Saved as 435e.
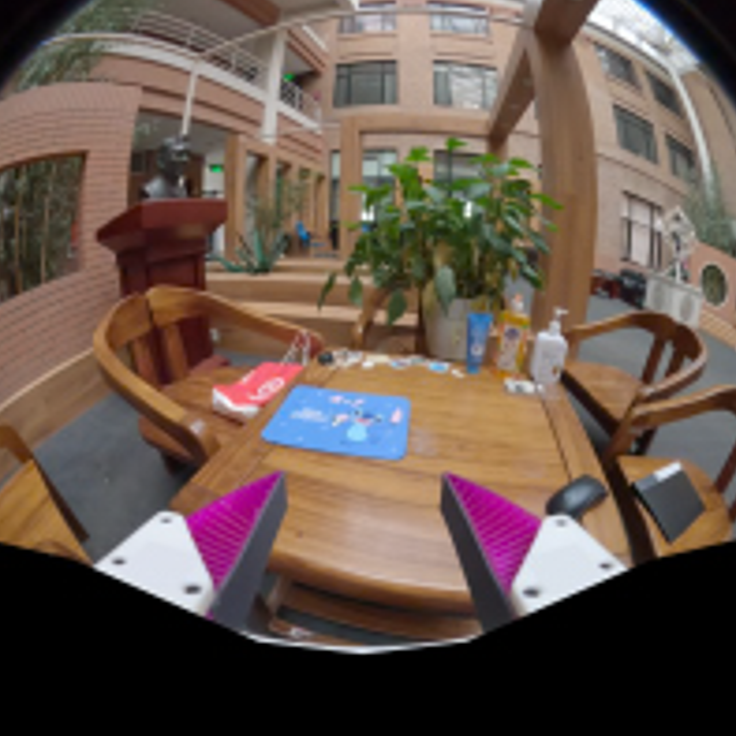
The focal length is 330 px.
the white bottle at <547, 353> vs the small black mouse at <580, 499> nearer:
the small black mouse
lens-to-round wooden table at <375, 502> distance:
438 millimeters
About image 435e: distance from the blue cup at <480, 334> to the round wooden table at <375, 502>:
533 millimeters
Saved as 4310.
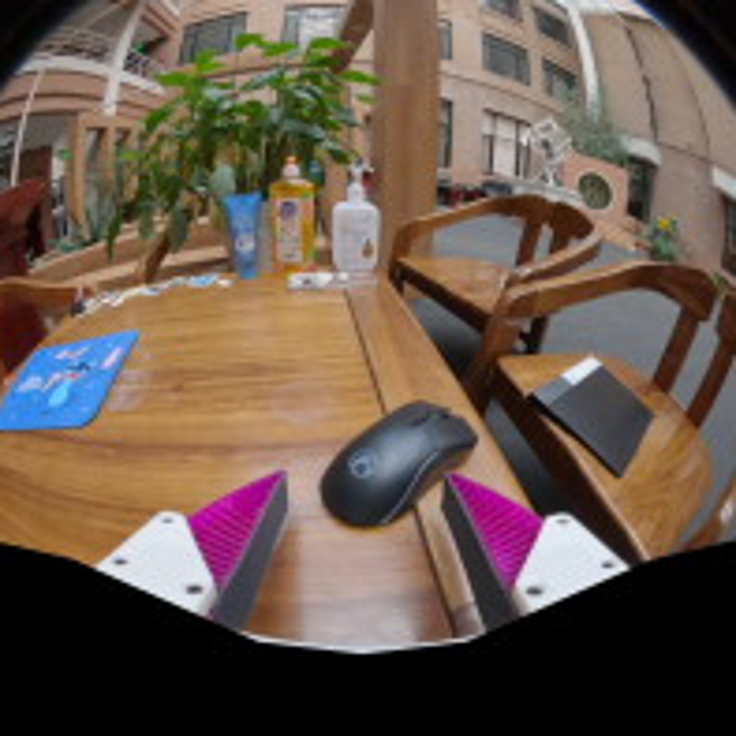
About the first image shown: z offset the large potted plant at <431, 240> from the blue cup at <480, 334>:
337 millimeters
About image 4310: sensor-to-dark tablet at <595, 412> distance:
507 millimeters
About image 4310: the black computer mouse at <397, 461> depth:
204 millimeters
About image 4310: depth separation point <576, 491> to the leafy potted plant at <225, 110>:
249 millimeters
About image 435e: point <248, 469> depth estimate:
488 millimeters
